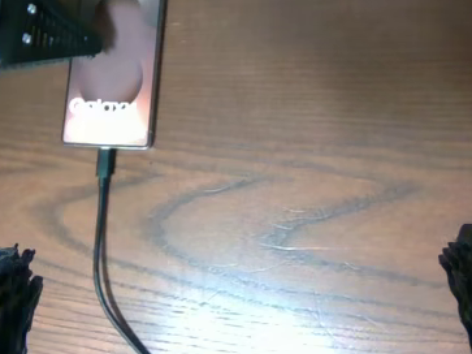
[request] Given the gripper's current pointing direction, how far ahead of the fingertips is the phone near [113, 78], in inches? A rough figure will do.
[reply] 11 inches in the pointing direction.
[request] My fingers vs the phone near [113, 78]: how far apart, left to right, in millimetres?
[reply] I'd say 98 millimetres left.
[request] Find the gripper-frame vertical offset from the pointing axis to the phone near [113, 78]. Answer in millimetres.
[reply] Move the gripper 44 millimetres down.
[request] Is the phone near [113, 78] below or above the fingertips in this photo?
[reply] In the photo, the phone near [113, 78] is above the fingertips.
